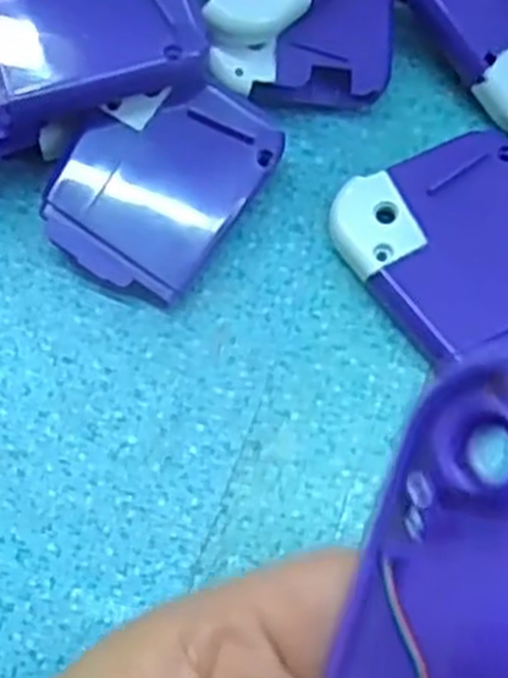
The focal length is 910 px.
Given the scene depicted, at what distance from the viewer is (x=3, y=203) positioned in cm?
25.4

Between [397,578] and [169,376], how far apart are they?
0.116 metres

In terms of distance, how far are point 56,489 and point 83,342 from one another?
4.0cm

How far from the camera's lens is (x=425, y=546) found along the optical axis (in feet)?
0.446

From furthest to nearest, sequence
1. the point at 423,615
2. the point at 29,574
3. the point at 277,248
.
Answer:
the point at 277,248 → the point at 29,574 → the point at 423,615

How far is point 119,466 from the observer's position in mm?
233

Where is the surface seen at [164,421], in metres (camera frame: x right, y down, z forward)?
(-0.024, 0.022, 0.237)

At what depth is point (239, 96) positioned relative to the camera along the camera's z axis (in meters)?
0.245

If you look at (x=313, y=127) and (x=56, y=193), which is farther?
(x=313, y=127)

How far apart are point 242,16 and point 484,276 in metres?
0.091

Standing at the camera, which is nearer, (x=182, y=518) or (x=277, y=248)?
(x=182, y=518)

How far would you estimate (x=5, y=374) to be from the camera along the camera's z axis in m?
0.239

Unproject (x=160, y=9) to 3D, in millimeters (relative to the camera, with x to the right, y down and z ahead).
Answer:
(-24, -84, 231)

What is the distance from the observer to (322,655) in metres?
0.137

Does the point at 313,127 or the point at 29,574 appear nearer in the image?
the point at 29,574

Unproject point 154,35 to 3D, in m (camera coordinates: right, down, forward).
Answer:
(-0.025, -0.076, 0.229)

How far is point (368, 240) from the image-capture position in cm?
24.1

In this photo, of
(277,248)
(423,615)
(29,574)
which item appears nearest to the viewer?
(423,615)

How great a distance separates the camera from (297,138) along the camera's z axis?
0.863 ft

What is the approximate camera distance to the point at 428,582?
13.4 cm

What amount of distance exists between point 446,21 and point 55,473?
160mm

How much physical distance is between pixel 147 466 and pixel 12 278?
6.5cm

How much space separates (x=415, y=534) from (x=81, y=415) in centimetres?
12.2
